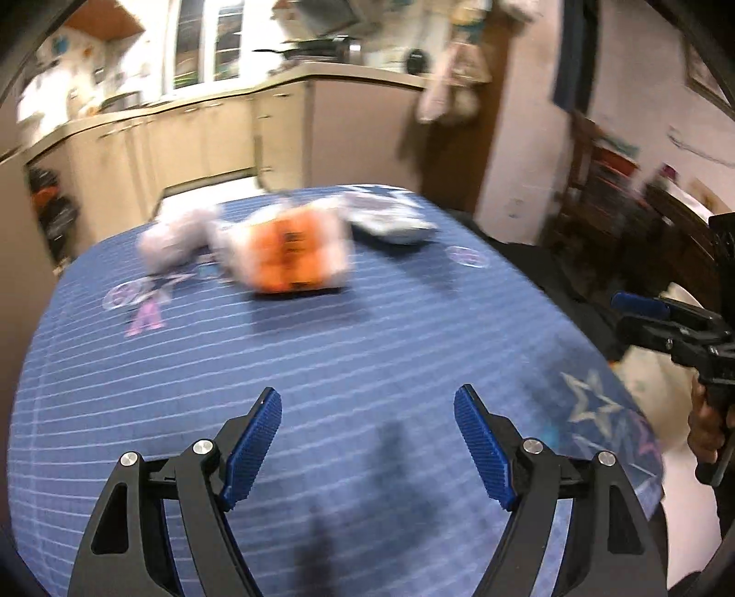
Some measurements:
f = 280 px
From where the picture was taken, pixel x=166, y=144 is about 149 cm away.
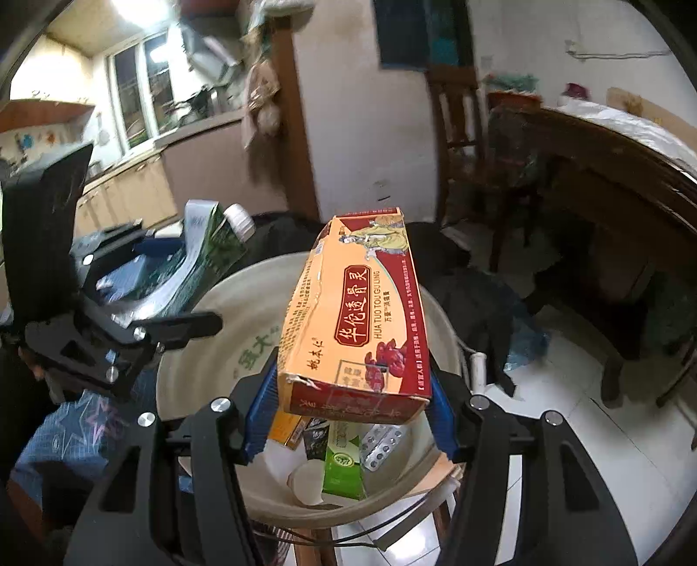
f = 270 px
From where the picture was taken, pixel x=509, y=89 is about 92 cm away.
